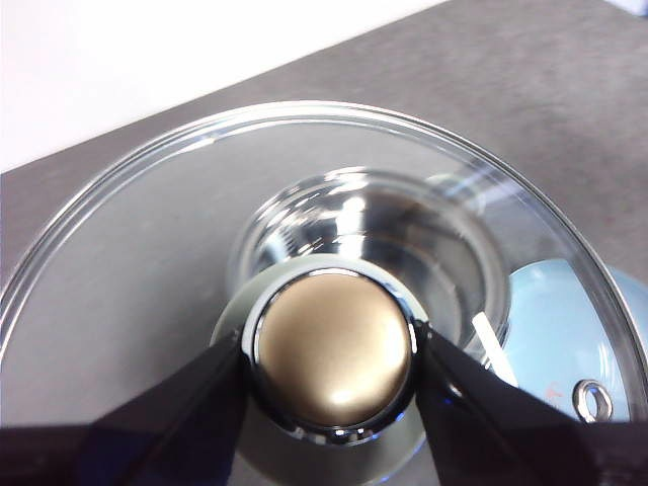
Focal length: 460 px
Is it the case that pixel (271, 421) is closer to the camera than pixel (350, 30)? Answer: Yes.
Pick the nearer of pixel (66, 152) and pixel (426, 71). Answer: Pixel (66, 152).
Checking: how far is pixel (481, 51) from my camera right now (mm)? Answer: About 827 mm.
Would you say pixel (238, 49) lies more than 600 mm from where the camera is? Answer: Yes.
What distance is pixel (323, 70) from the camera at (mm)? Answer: About 806 mm.
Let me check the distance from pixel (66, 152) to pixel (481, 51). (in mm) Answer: About 709 mm.
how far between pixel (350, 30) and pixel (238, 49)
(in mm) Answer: About 233 mm.
